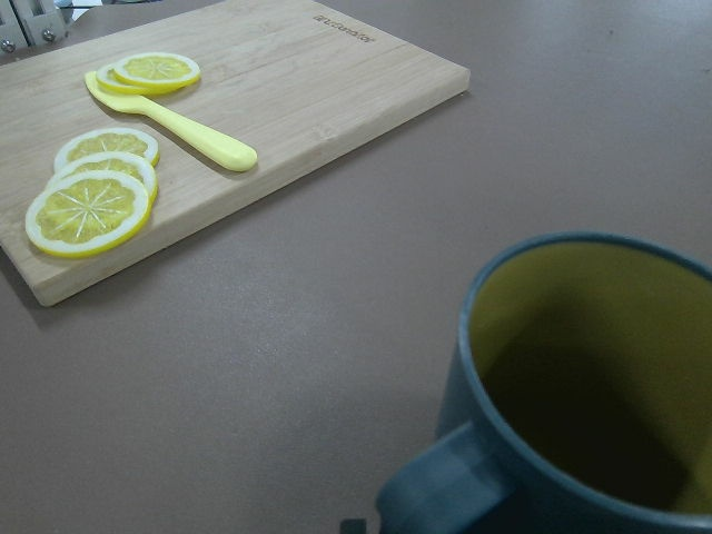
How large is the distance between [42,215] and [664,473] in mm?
283

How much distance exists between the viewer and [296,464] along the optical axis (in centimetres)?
19.9

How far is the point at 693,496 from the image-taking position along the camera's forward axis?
5.92 inches

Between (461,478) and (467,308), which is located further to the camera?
(467,308)

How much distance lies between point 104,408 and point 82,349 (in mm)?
35

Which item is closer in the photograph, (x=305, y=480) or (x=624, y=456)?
(x=624, y=456)

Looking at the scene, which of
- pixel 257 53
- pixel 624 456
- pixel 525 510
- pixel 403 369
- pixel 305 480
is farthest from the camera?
pixel 257 53

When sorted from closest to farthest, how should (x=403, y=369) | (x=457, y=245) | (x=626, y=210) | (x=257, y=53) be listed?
(x=403, y=369) < (x=457, y=245) < (x=626, y=210) < (x=257, y=53)

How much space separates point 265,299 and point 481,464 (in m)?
0.165

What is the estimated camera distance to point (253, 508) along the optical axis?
18.8 cm

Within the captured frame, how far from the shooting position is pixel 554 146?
356mm

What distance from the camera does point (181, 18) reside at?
1.474 ft

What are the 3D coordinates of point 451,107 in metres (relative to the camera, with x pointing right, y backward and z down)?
(0.071, -0.388, -0.122)

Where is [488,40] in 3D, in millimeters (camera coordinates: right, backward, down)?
(121, -473, -210)

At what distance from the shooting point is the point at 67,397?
0.709 ft

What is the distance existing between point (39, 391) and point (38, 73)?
0.877ft

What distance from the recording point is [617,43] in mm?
475

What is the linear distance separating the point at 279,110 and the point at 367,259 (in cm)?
13.6

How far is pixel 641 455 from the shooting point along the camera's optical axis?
16.4 centimetres

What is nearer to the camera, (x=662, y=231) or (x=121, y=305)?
(x=121, y=305)

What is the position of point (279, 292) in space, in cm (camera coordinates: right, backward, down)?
(-3.8, -25.9, 1.1)

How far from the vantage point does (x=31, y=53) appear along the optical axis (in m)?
0.418

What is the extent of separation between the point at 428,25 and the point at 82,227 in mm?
380
